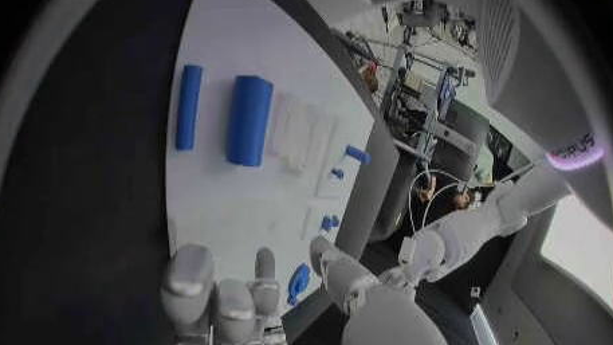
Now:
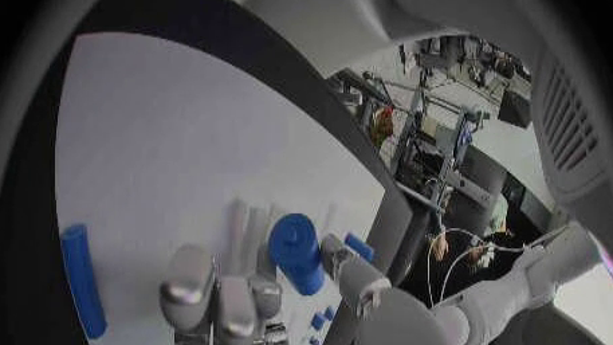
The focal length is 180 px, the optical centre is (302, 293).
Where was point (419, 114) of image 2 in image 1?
[402, 70]
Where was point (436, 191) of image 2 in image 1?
[422, 141]
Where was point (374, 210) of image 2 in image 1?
[366, 136]
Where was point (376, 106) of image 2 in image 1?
[360, 63]
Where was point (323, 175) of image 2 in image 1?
[331, 94]
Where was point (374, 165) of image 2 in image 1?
[365, 98]
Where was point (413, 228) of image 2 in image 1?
[401, 178]
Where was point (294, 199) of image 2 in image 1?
[313, 106]
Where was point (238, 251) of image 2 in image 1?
[279, 132]
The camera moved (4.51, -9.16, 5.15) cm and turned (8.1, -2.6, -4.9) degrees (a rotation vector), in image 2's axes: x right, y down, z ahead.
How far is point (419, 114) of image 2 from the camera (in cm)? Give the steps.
Same point in image 1: (402, 70)
Lens distortion: too large to triangulate
Depth by eye ≈ 83.2 cm
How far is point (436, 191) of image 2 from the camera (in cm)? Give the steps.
Same point in image 1: (422, 141)
Lens distortion: too large to triangulate
Depth by eye ≈ 90.7 cm
